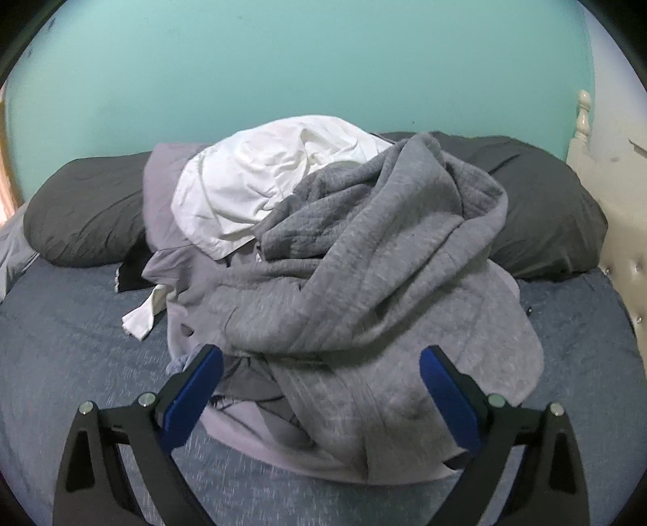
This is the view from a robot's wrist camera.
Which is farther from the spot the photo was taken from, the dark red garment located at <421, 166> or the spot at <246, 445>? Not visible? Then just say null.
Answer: null
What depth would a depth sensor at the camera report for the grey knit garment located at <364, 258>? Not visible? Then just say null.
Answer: 16.9 cm
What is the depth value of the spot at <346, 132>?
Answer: 33.6 cm
